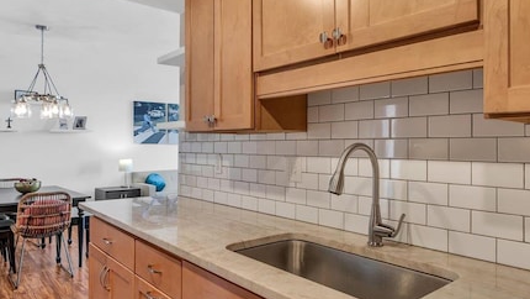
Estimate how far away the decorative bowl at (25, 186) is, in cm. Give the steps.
Edge pixels: (13, 187), (41, 183)
Real size ≈ 28.7 cm
Size in pixels = √((41 - 13)² + (187 - 183)²) = 28 px
Focal length ≈ 400 px
Depth = focal length · real size / size in pixels = 400 · 28.7 / 28 = 410.0 cm
